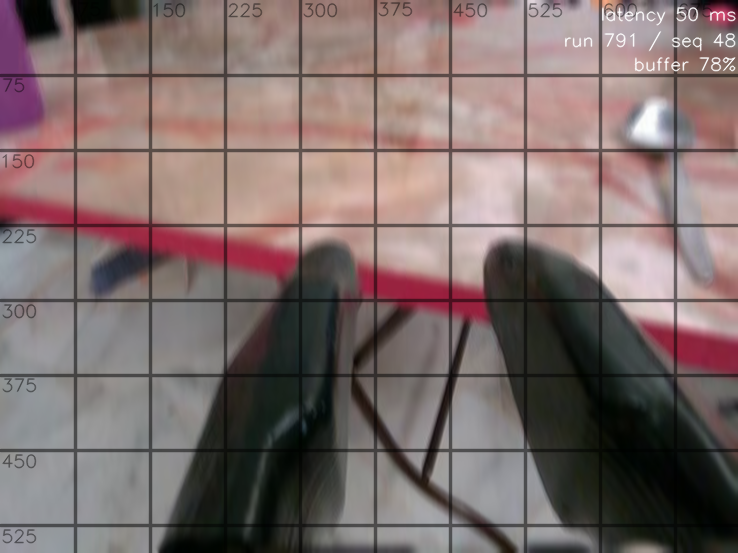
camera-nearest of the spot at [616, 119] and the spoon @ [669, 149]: spoon @ [669, 149]
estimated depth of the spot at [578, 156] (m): 0.276
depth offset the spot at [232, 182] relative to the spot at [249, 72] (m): -0.216
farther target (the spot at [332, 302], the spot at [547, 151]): spot at [547, 151]
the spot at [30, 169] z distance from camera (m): 0.267
